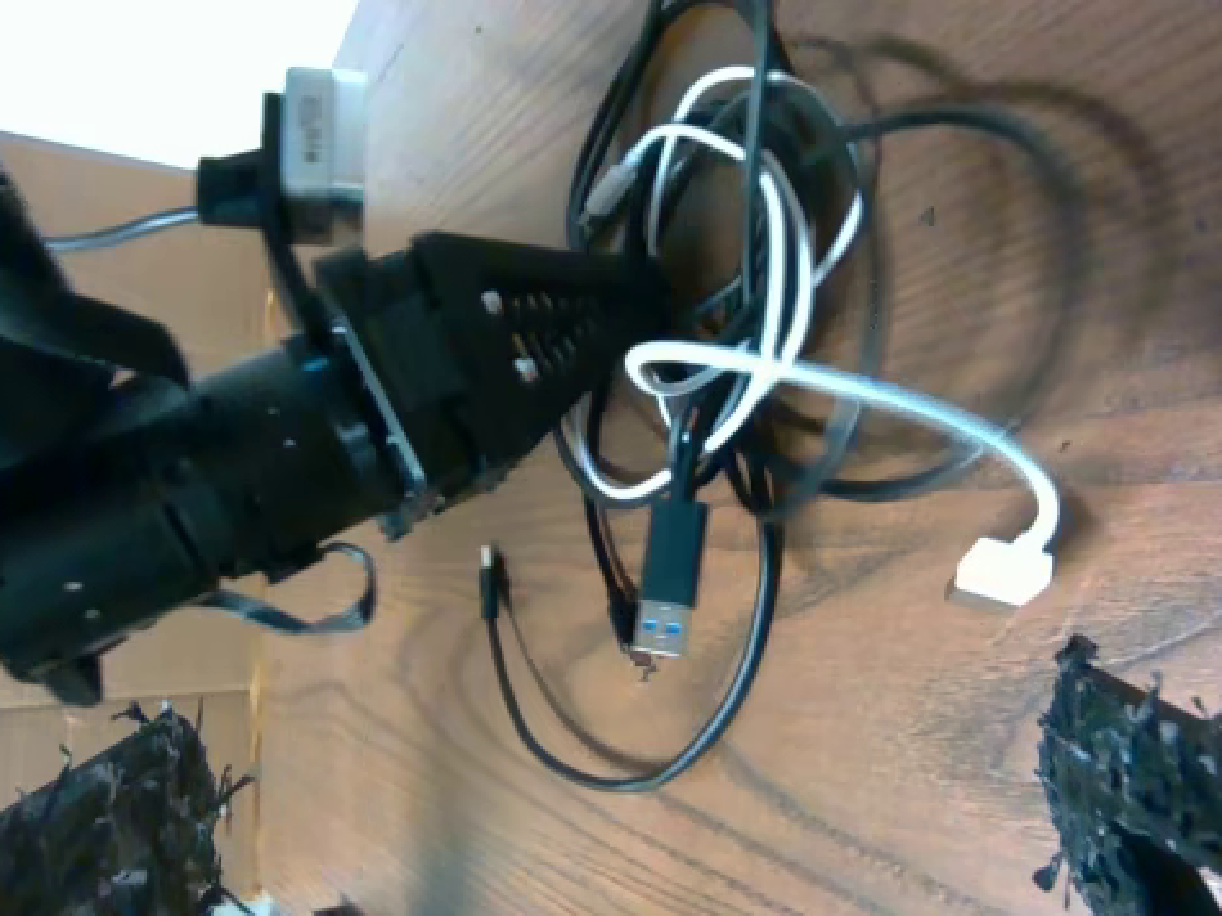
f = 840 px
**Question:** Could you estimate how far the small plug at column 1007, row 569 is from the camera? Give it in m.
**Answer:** 0.168

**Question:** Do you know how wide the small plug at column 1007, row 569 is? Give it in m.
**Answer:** 0.018

